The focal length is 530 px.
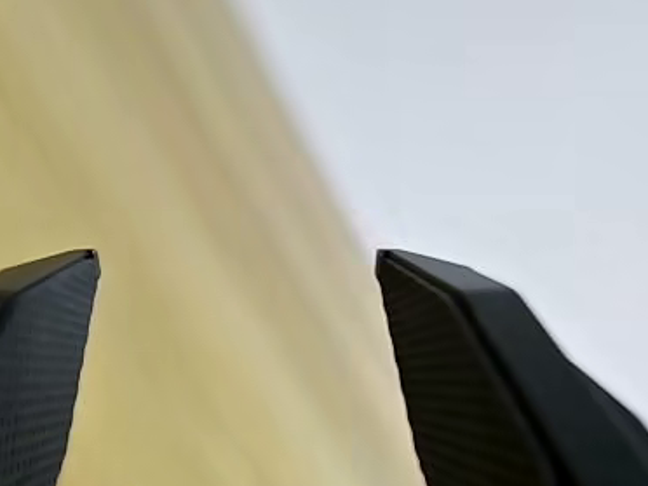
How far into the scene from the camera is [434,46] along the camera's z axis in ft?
1.629

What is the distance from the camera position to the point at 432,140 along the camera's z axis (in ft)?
1.759

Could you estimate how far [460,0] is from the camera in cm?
47.6

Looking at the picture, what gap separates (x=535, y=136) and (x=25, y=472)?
51.9 centimetres

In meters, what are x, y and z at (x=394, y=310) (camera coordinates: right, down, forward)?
(0.012, 0.012, 0.097)

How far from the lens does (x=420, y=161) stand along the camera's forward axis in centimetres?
54.8

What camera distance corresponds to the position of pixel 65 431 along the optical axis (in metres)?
0.083

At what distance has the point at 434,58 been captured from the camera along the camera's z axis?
1.645 ft

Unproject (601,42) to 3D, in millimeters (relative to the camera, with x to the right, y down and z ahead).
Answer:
(226, -167, 470)

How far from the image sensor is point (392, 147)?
54.8 centimetres

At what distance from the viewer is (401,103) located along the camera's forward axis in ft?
1.729

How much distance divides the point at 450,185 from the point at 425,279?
483 mm

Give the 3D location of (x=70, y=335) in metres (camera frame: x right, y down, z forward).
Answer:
(-0.043, 0.016, 0.085)

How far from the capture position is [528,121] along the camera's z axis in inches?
20.07
